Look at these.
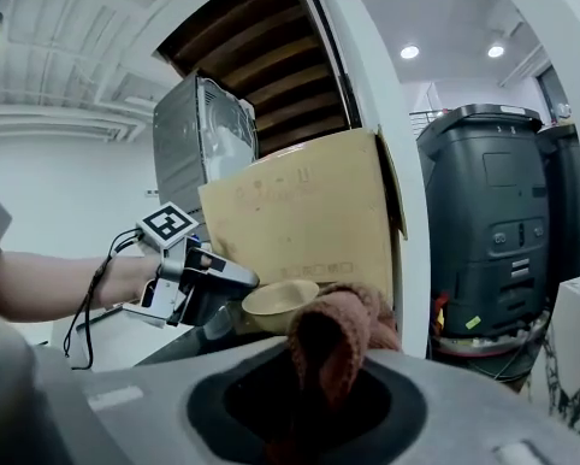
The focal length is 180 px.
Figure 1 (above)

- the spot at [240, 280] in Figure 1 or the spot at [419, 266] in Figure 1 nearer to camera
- the spot at [240, 280] in Figure 1
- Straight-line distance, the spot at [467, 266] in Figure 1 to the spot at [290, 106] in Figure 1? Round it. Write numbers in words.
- two hundred two centimetres
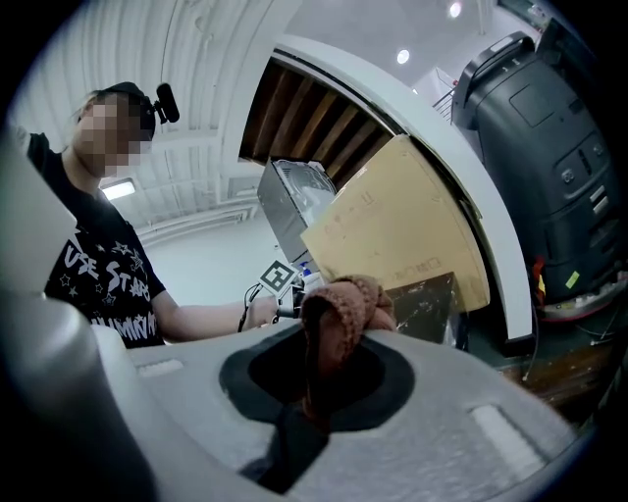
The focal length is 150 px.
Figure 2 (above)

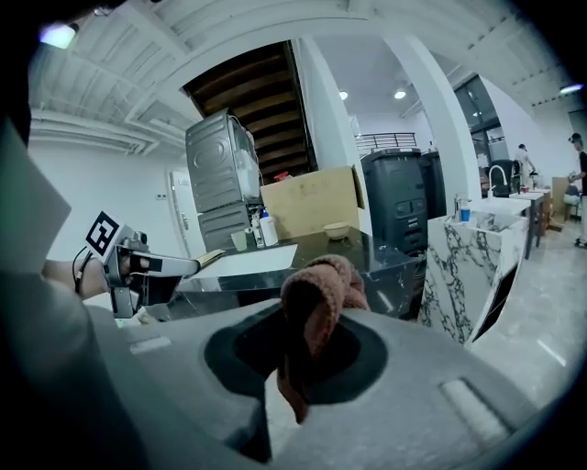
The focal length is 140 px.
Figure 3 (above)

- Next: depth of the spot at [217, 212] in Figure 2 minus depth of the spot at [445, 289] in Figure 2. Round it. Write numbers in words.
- one hundred ninety-two centimetres
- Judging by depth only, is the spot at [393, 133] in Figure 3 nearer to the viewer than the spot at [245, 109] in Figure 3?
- no
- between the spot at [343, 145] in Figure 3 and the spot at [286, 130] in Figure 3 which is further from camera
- the spot at [286, 130] in Figure 3
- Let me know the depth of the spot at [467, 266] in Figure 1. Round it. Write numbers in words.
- fifty centimetres
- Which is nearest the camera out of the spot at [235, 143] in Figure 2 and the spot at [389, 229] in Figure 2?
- the spot at [389, 229] in Figure 2
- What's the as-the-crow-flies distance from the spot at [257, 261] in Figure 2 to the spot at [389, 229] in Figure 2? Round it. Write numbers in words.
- two hundred sixty-five centimetres
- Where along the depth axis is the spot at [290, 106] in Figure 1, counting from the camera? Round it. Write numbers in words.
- one hundred seventy-four centimetres
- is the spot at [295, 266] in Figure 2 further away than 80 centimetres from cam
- yes
